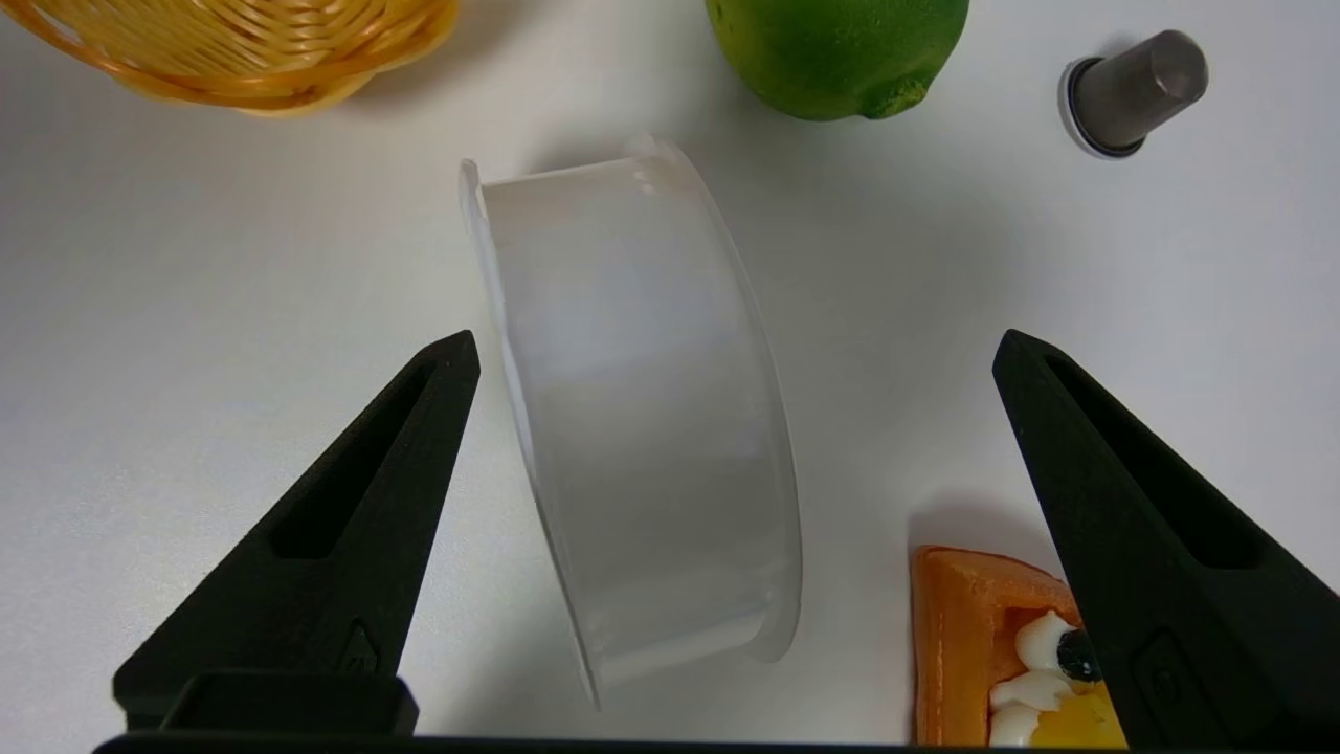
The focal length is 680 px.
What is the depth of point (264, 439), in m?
0.174
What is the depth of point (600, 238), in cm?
10.3
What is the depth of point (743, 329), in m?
0.096
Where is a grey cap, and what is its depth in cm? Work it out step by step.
Pixel: (1135, 88)
Edge pixels: (1120, 50), (1148, 134)
Apparent size = sqrt((1148 - 1120)**2 + (134 - 50)**2) = 89 px
Real size ~ 2.8 cm
Distance = focal length * real size / apparent size = 680 * 2.8 / 89 = 21.4 cm
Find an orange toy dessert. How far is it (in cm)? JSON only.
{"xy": [974, 639], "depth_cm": 18.4}
